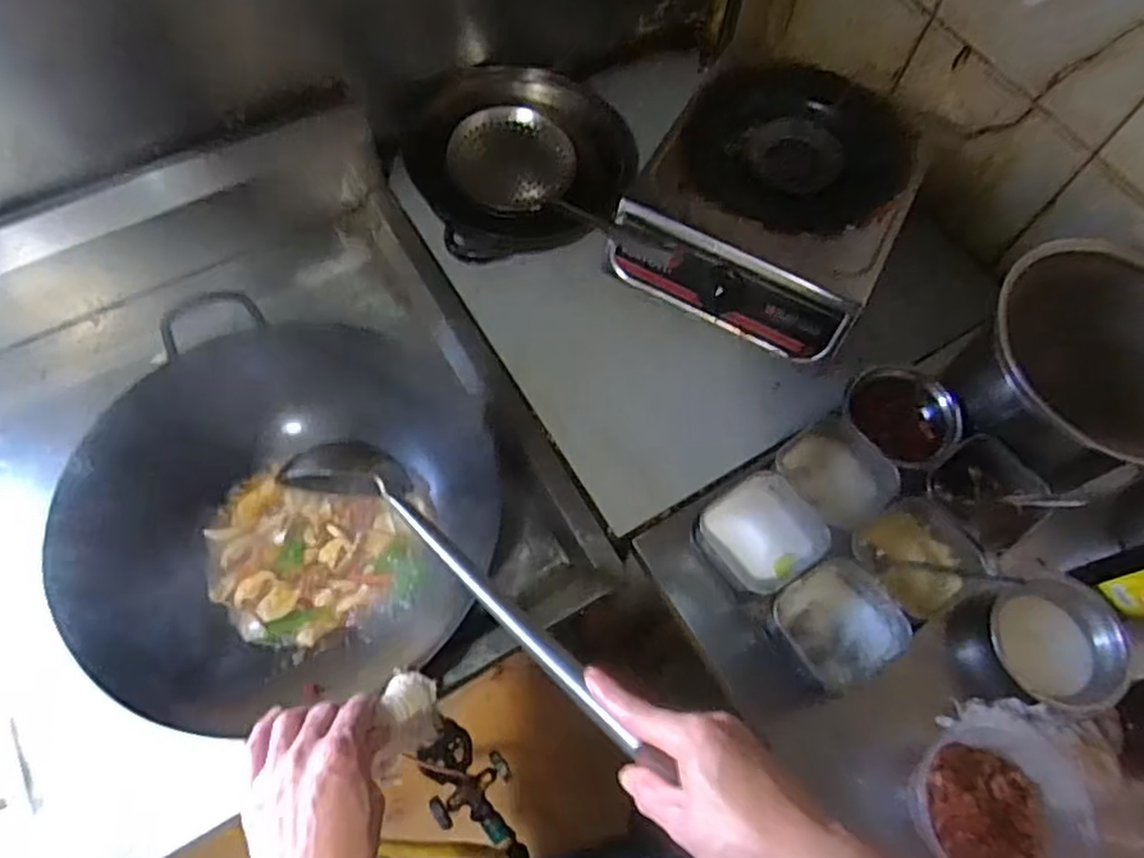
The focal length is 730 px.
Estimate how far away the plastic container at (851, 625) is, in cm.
67.7
